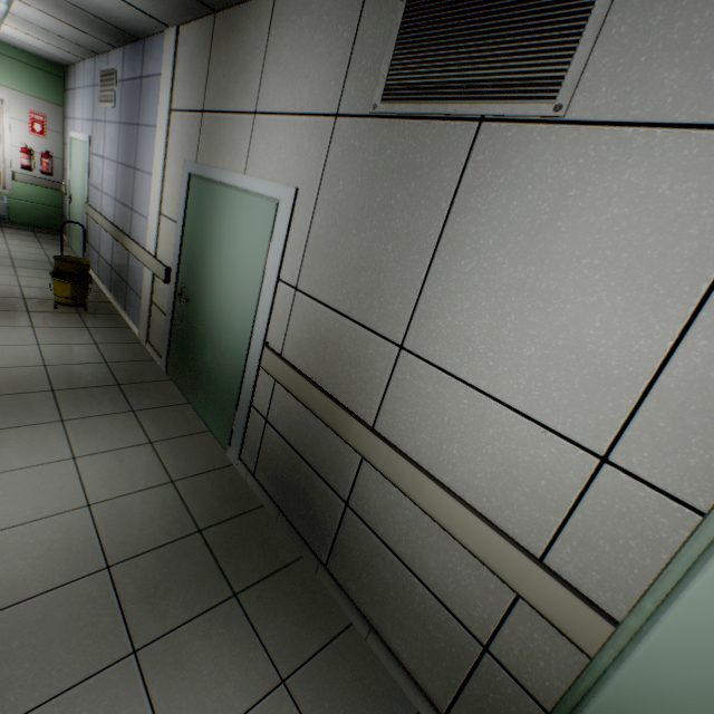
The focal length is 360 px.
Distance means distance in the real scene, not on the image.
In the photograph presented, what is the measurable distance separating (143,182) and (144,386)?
2479mm

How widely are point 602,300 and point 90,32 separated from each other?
633 centimetres

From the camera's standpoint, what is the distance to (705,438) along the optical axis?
103 cm

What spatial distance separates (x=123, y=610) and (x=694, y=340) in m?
2.65

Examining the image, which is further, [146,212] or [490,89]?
[146,212]

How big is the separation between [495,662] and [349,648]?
82cm

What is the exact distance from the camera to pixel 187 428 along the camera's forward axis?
3.23 meters

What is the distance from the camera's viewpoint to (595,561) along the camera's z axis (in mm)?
1236

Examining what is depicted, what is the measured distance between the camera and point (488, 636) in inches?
59.9

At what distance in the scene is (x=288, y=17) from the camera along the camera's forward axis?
7.35ft

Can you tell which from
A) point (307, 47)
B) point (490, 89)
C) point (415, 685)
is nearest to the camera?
point (490, 89)

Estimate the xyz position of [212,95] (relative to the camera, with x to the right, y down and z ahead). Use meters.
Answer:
(-1.20, -2.18, 2.97)

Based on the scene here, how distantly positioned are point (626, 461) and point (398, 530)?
1.09m

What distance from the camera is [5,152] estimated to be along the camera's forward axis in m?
7.06

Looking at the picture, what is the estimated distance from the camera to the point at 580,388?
1241 millimetres

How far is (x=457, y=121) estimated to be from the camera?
1.50 metres

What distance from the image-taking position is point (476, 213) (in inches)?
57.7

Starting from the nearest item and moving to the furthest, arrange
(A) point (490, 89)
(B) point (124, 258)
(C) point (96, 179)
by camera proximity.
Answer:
(A) point (490, 89) → (B) point (124, 258) → (C) point (96, 179)

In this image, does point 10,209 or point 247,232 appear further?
point 10,209

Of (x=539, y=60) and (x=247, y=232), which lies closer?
(x=539, y=60)

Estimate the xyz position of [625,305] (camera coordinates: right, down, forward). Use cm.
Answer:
(86, -17, 114)

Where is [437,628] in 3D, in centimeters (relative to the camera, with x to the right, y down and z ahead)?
(38, 129, 169)

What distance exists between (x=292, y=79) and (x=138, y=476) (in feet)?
9.46
